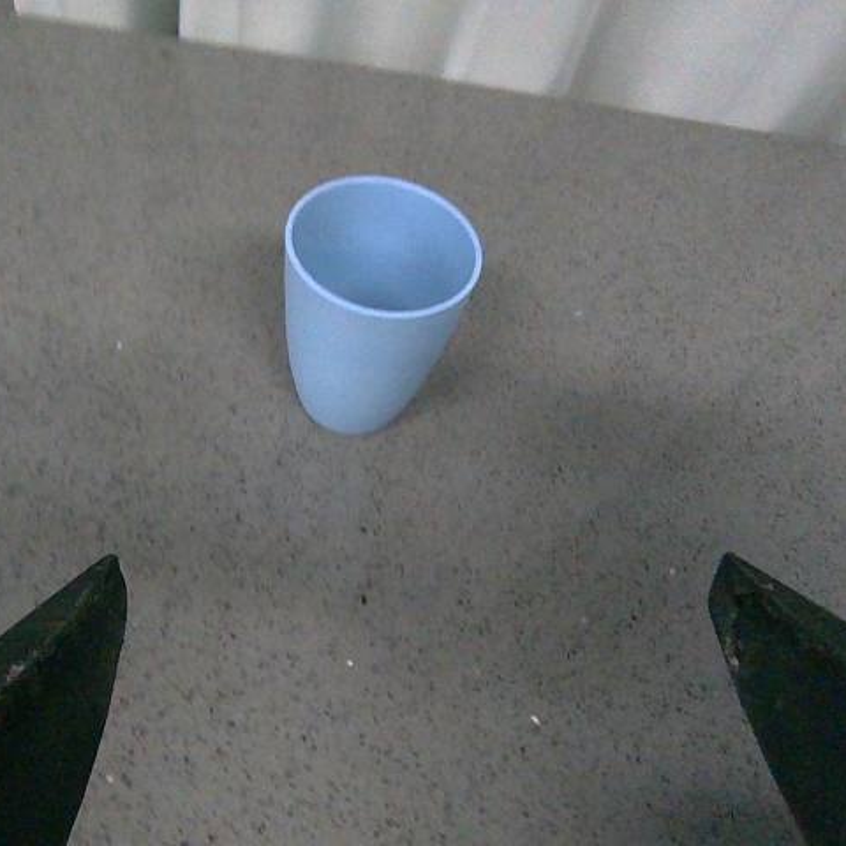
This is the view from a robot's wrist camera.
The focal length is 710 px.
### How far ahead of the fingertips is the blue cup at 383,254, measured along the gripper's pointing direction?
24.9 centimeters

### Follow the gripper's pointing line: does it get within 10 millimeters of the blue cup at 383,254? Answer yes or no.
No

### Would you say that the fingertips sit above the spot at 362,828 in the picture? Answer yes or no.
Yes

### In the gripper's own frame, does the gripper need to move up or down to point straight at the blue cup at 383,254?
Down

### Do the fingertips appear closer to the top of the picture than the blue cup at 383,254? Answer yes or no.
No

